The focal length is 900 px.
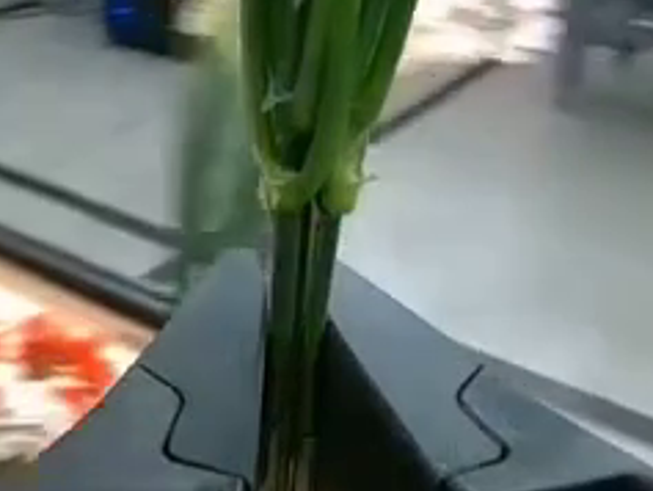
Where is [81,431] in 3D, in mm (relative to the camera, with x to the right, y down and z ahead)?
(-18, 13, 65)

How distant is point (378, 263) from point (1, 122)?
143.6 centimetres

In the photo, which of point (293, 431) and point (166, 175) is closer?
point (293, 431)

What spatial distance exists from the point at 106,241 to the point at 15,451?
6.432 ft

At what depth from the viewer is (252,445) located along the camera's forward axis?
6.5 cm

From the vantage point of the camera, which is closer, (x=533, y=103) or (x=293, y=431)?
(x=293, y=431)

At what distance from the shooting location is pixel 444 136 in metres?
2.954

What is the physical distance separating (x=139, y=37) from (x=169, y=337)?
361.5 cm

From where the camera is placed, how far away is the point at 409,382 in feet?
0.247

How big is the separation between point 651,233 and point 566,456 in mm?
2508

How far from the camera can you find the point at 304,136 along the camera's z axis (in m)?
0.084

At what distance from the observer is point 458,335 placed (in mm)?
2052

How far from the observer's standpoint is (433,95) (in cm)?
326.4

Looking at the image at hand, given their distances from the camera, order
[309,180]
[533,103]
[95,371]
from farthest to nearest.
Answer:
[533,103] > [95,371] > [309,180]

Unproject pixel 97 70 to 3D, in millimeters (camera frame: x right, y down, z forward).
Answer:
(-888, -677, 3364)

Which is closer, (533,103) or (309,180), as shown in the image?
(309,180)

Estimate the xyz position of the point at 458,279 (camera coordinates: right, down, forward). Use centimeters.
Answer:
(30.8, 7.6, 223.5)

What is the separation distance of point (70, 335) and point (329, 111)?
40.3cm

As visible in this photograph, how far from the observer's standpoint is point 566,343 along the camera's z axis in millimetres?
2031

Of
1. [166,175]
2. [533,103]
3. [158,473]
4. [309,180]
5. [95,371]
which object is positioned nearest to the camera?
[158,473]

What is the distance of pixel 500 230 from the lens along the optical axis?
244.6 cm

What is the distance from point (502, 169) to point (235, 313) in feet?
8.951

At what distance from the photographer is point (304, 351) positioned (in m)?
0.090
